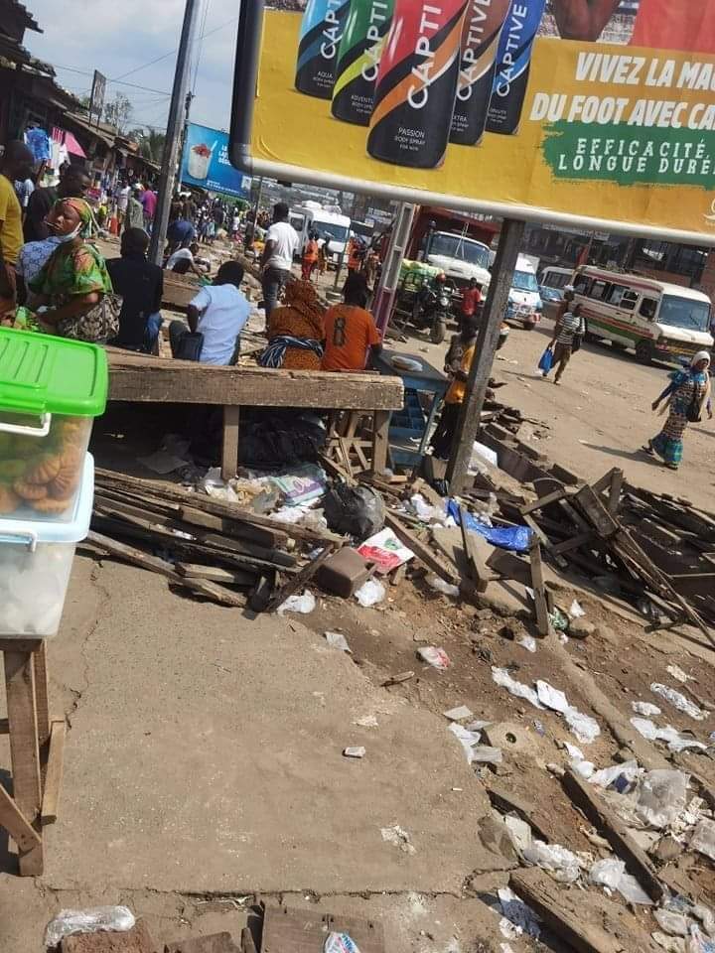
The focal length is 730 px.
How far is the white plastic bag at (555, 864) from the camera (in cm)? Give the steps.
Opposite edges: (525, 847), (579, 877)
Actual span ~ 27.5 cm
Apparent span = sqrt((579 - 525)**2 + (877 - 847)**2) = 62 px
Depth = focal length * actual span / apparent span = 730 * 27.5 / 62 = 323.8 cm
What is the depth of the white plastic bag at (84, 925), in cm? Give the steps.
Opposite edges: (43, 939), (135, 916)
Actual span ~ 31.8 cm
Apparent span = sqrt((135 - 43)**2 + (939 - 916)**2) = 95 px
Depth = focal length * actual span / apparent span = 730 * 31.8 / 95 = 244.4 cm
